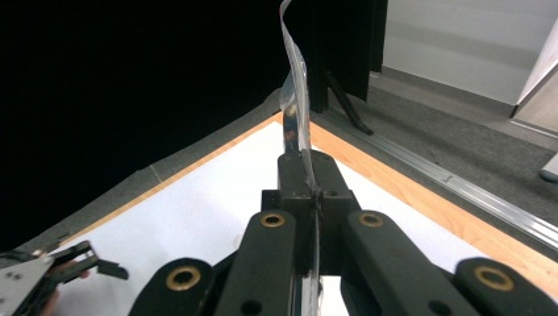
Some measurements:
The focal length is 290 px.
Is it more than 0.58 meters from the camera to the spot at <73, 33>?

Yes.

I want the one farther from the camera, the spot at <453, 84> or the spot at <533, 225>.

The spot at <453, 84>.

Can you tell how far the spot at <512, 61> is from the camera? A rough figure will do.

1.32 meters.

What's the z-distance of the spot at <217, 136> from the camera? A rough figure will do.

1.68 meters.

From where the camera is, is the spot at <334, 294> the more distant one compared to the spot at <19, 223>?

No.

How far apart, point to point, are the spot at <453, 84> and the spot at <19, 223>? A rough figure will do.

2.22 meters.

